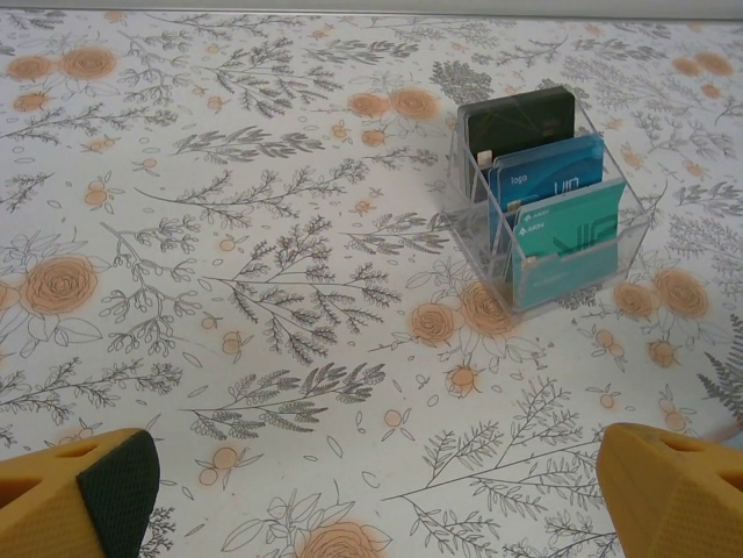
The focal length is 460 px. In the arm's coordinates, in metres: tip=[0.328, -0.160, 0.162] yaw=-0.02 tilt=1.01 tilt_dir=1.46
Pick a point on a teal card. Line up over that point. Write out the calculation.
Teal card: pixel (555, 227)
Where the gripper would land: (330, 516)
Offset right in the picture ≈ 0.131 m
Offset up in the picture ≈ 0.158 m
Picture right, in the arm's axes = (cos(yaw), sin(yaw)) = (cos(-0.02), sin(-0.02)) = (1.000, -0.020)
Picture up, in the arm's axes = (-sin(yaw), cos(yaw)) = (0.020, 1.000)
Move = offset right × picture right + offset up × picture up = 0.131 × (1.000, -0.020) + 0.158 × (0.020, 1.000) = (0.134, 0.155) m
Target = tip + move = (0.328, -0.160) + (0.134, 0.155) = (0.462, -0.005) m
Length of the move = √(0.134² + 0.155²) = 0.205 m
Already lined up (within 0.02 m)? 0.205 ≥ 0.02, so no
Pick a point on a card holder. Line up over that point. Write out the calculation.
Card holder: pixel (546, 279)
Where the gripper would land: (330, 516)
Offset right in the picture ≈ 0.124 m
Offset up in the picture ≈ 0.128 m
Picture right, in the arm's axes = (cos(yaw), sin(yaw)) = (cos(-0.02), sin(-0.02)) = (1.000, -0.020)
Picture up, in the arm's axes = (-sin(yaw), cos(yaw)) = (0.020, 1.000)
Move = offset right × picture right + offset up × picture up = 0.124 × (1.000, -0.020) + 0.128 × (0.020, 1.000) = (0.127, 0.126) m
Target = tip + move = (0.328, -0.160) + (0.127, 0.126) = (0.455, -0.034) m
Length of the move = √(0.127² + 0.126²) = 0.179 m
Already lined up (within 0.02 m)? 0.179 ≥ 0.02, so no
